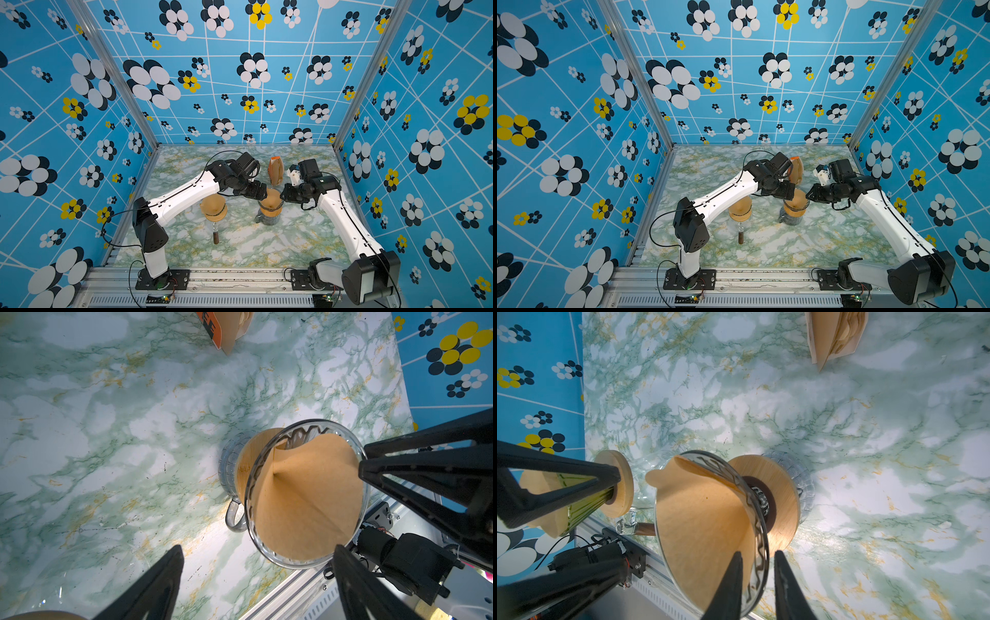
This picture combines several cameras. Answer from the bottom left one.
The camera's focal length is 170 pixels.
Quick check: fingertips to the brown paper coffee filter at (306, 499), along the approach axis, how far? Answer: about 7.1 cm
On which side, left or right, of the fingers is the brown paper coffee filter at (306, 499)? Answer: right
